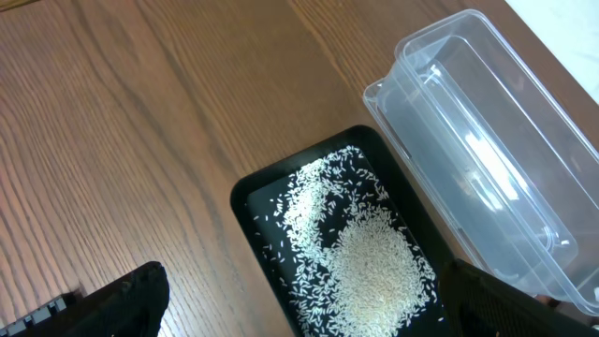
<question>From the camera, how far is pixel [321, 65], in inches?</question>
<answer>16.6 in</answer>
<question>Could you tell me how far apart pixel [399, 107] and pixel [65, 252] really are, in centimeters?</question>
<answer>40.3 cm</answer>
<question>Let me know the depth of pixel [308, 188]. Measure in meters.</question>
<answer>0.363 m</answer>
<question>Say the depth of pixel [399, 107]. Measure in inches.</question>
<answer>14.8 in</answer>
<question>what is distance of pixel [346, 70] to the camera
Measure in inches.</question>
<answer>16.8 in</answer>
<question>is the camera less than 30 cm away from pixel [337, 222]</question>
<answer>no</answer>
